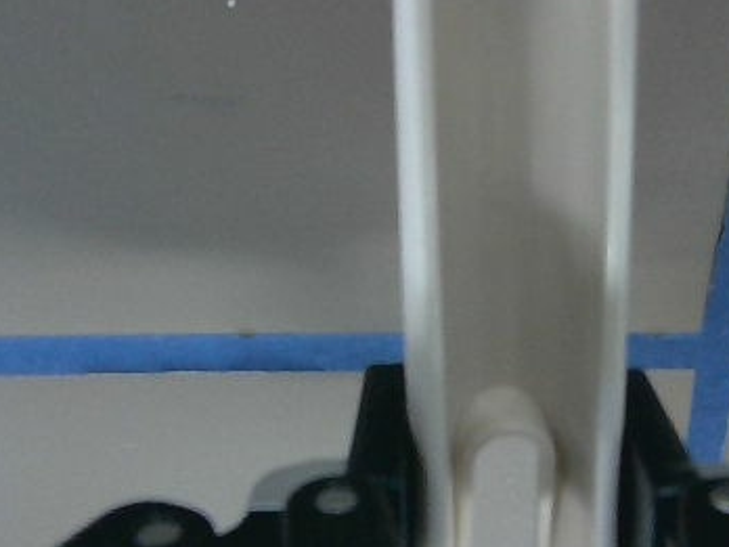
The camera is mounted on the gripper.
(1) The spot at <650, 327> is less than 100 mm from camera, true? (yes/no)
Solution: No
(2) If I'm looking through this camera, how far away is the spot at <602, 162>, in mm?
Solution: 151 mm
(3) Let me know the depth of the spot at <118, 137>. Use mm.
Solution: 195 mm
